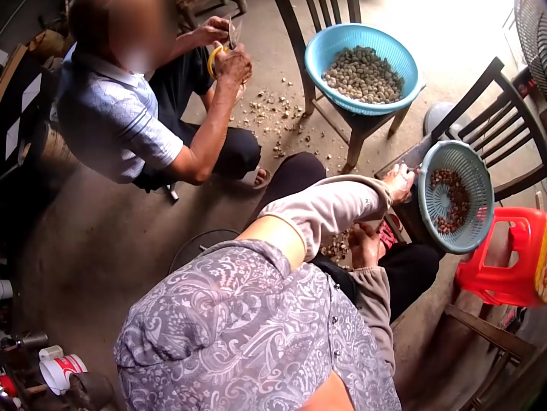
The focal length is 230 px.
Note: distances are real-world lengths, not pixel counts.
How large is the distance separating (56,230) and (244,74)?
1633 millimetres

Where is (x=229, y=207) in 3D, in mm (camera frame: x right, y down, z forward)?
(-186, 8, 979)

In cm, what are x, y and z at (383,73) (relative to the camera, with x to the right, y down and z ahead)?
(35.8, -39.7, 58.4)

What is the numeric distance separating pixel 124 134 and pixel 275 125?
72.8 centimetres

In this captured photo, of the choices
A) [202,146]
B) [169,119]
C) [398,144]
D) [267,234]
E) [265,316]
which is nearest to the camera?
[265,316]

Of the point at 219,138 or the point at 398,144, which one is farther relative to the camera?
the point at 398,144

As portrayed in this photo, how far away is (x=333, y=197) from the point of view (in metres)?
0.343

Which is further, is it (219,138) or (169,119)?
(169,119)

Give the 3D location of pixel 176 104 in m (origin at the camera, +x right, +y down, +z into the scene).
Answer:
(-0.328, -0.350, 0.703)

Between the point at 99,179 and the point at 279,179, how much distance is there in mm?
1101

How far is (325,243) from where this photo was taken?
911mm

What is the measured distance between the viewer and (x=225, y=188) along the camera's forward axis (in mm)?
979

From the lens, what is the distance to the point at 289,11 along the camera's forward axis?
0.478 meters

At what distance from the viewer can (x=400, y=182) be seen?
1.531ft

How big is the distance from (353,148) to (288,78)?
0.524 meters

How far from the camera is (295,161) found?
547mm

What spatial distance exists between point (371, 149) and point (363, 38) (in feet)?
1.534

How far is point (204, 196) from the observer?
98.8cm

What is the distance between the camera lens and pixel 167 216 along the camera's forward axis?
3.464 ft

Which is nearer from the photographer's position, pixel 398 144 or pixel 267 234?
pixel 267 234

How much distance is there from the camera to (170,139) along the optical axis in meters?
0.463

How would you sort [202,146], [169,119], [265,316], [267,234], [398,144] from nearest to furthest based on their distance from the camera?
[265,316] < [267,234] < [202,146] < [169,119] < [398,144]

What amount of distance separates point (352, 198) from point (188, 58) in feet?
2.331
